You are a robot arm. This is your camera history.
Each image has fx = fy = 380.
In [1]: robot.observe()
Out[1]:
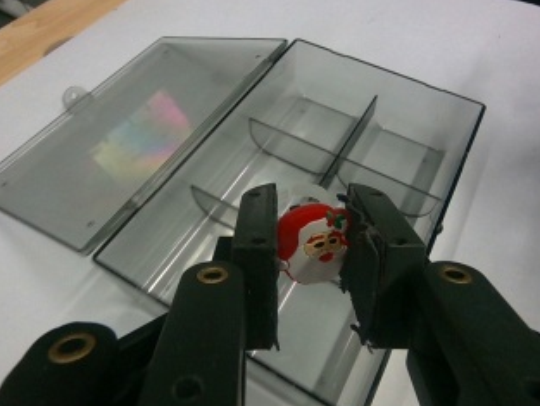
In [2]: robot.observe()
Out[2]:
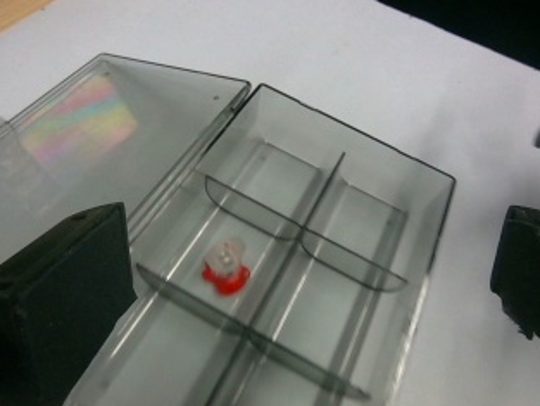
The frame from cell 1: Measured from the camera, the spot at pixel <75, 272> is 20.3 cm away.
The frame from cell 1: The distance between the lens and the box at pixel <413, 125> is 24.4 cm.
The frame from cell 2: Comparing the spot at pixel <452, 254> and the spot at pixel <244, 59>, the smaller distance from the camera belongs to the spot at pixel <452, 254>.
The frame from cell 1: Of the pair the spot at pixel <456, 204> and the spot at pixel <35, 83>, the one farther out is the spot at pixel <35, 83>.
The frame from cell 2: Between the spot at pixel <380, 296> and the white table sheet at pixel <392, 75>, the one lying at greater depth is the white table sheet at pixel <392, 75>.
